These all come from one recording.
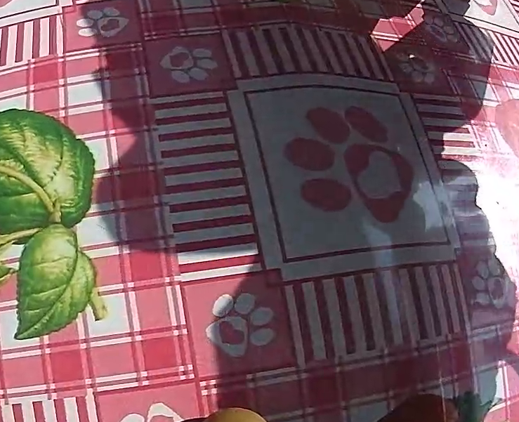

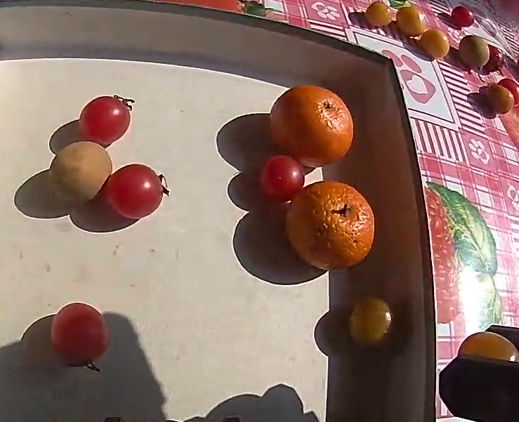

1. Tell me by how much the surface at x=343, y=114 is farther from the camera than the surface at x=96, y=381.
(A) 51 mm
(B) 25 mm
(A) 51 mm
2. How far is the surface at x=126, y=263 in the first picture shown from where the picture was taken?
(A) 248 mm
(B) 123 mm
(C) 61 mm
(B) 123 mm
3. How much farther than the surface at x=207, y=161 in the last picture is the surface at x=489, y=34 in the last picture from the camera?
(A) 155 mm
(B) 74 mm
(A) 155 mm
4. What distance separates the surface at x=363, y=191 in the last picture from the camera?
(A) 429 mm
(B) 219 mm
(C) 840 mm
(B) 219 mm
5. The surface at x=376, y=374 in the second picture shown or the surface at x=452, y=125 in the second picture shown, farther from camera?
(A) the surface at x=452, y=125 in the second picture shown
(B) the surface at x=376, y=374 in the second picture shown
(A) the surface at x=452, y=125 in the second picture shown
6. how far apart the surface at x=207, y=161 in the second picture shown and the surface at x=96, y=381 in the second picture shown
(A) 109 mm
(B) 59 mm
(A) 109 mm
